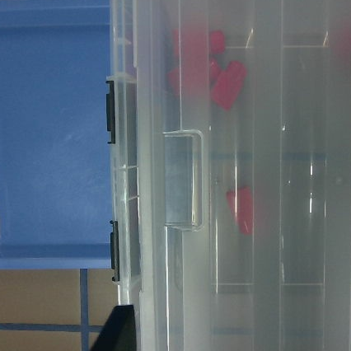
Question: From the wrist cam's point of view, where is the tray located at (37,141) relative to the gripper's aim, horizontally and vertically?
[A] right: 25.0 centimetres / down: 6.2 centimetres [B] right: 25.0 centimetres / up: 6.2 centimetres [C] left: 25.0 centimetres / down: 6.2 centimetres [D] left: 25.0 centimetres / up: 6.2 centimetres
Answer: D

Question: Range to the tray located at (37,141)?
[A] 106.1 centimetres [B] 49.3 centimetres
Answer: B

